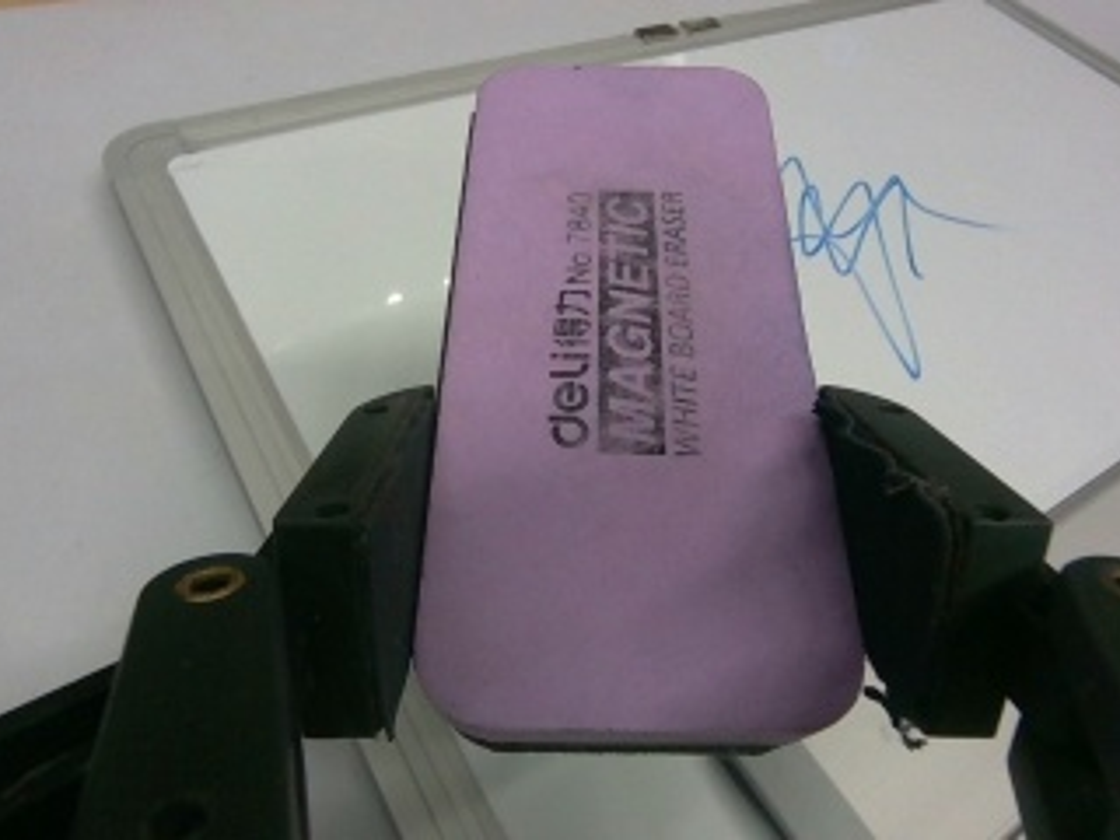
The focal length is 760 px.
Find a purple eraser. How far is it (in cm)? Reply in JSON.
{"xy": [638, 621], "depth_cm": 8.4}
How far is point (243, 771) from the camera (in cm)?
4.9
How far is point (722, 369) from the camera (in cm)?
9.8
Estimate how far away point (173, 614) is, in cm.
6.4
